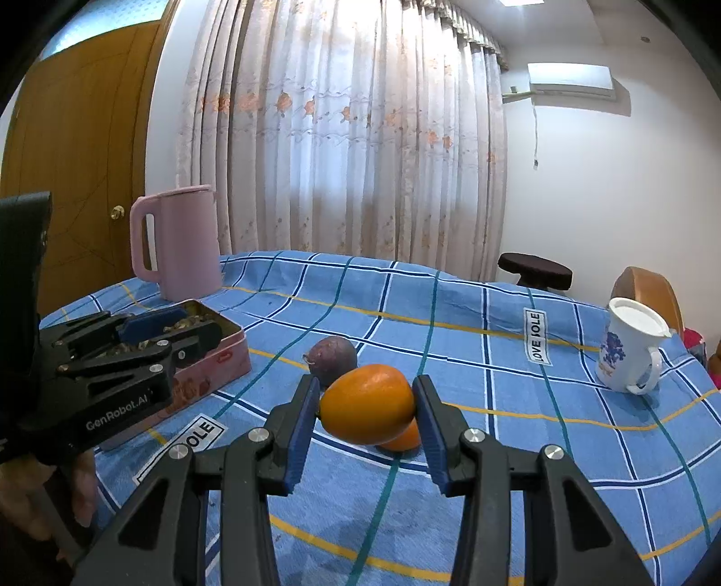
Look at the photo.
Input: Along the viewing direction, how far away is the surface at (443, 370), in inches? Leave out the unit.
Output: 11.4
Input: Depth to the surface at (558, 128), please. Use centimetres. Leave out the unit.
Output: 154.6
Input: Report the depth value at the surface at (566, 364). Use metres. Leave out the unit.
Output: 0.290
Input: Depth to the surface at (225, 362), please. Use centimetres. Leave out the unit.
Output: 24.6
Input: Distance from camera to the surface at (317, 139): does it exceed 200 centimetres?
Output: no
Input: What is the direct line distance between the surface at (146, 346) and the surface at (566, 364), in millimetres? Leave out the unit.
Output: 426
